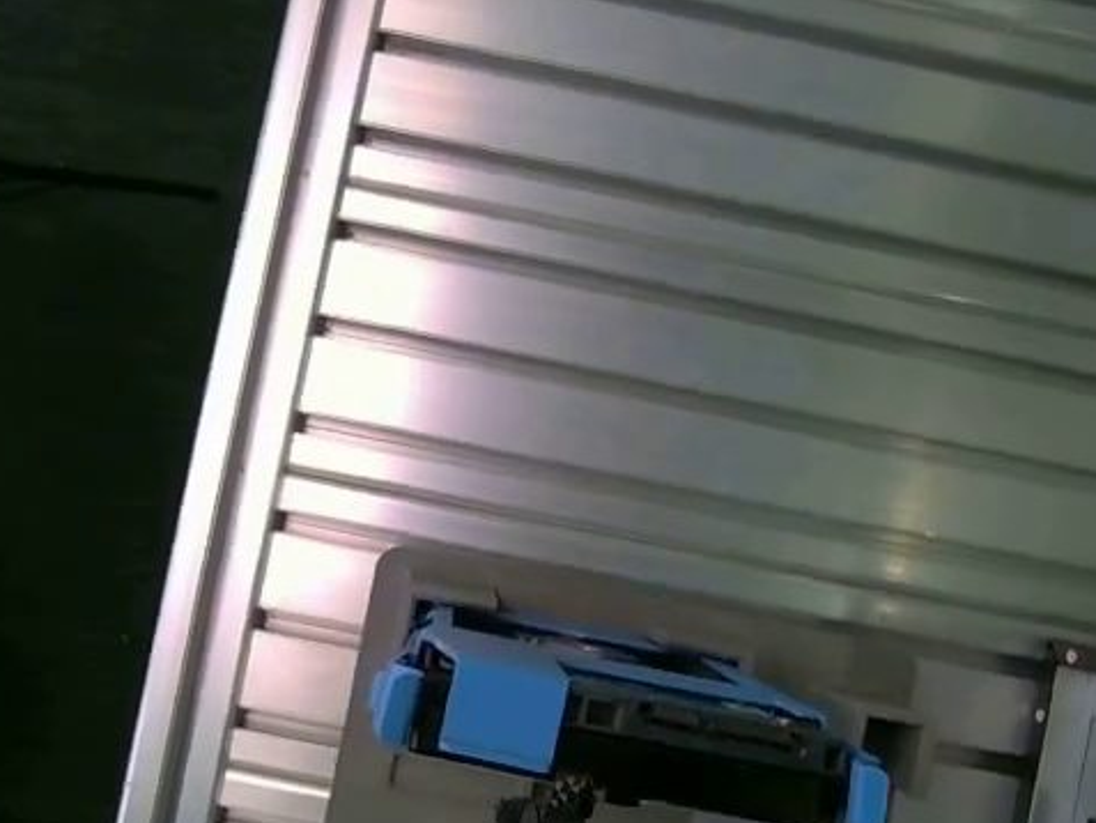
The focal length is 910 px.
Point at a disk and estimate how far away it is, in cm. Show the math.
Pixel: (621, 711)
Endpoints: (382, 669), (888, 777)
Span in the image = sqrt((888 - 382)**2 + (777 - 669)**2) = 517 px
Physical span ~ 11.3 cm
Depth = focal length * physical span / span in the image = 910 * 11.3 / 517 = 19.9 cm
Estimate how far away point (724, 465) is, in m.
0.362
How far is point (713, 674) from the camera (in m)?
0.290
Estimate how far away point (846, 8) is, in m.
0.364
